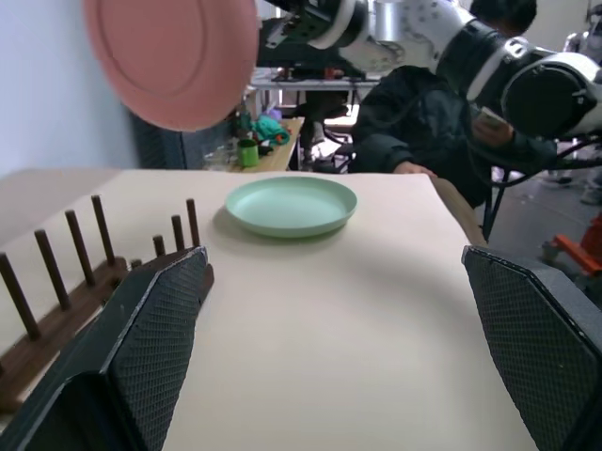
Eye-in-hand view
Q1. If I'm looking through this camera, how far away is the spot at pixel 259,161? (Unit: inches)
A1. Maybe 49.6 inches.

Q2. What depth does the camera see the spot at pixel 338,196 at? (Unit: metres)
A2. That's 0.589 metres.

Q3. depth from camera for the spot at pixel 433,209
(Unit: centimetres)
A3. Approximately 57.6 centimetres.

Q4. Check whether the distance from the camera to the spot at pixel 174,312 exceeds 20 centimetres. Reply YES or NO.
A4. NO

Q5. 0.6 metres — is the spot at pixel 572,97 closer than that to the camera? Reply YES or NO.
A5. YES

